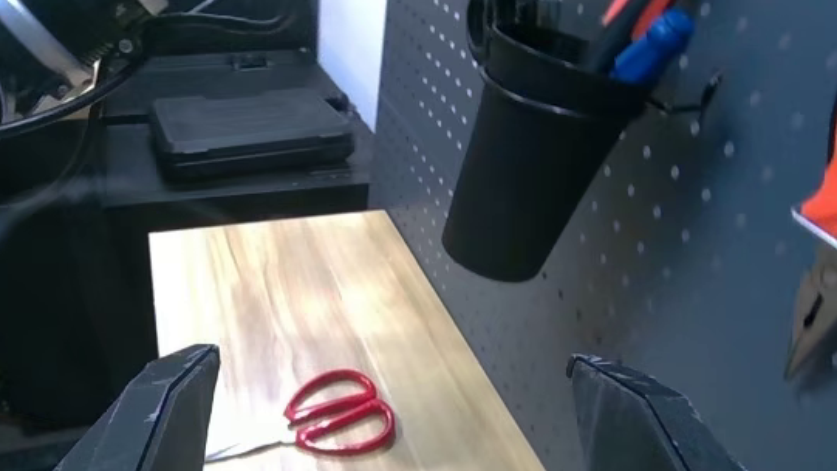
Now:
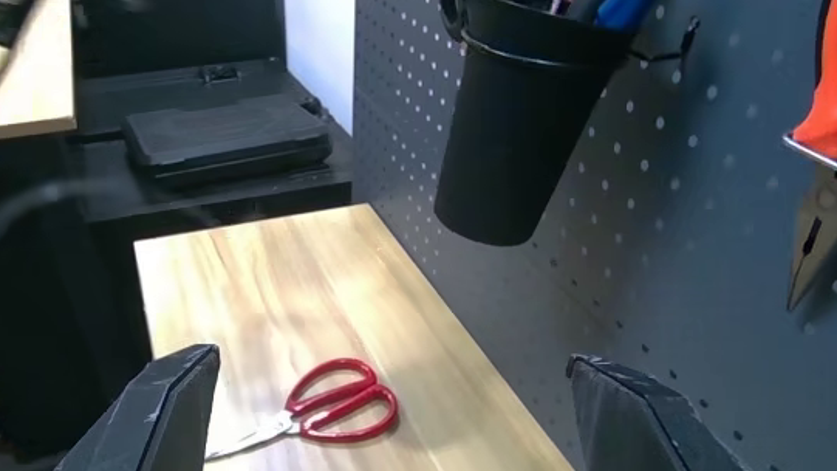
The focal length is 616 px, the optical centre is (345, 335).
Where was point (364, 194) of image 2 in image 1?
[381, 200]
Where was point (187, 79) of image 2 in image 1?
[217, 66]
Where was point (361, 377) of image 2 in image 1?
[361, 390]
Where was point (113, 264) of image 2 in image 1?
[125, 254]
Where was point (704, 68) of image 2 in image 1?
[723, 124]
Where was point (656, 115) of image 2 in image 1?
[672, 164]
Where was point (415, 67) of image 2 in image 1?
[440, 81]
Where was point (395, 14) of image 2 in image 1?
[424, 26]
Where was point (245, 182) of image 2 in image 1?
[265, 176]
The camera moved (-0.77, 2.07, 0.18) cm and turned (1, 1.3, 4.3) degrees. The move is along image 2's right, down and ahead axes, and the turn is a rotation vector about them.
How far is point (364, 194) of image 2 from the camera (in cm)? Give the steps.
In image 1: (381, 200)
Lens distortion: small
Without the rotation = (381, 200) rotated by (-1, -1.3, -4.3) degrees = (357, 210)
Parallax in y = 210 - 194 = 16 px
Pixels from centre = 210 - 335 = -125 px
Depth = (focal length * move down - pixels from centre * move ahead) / parallax = (616 * 2.07 - (-125) * 0.18) / 16 = (1275.12 - (-22.5)) / 16 = 1297.62 / 16 = 81.1 cm
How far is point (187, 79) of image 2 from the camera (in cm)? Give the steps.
In image 1: (217, 66)
Lens distortion: small
Without the rotation = (217, 66) rotated by (-1, -1.3, -4.3) degrees = (184, 88)
Parallax in y = 88 - 79 = 9 px, too small to triangulate
Depth ~ 143.9 cm
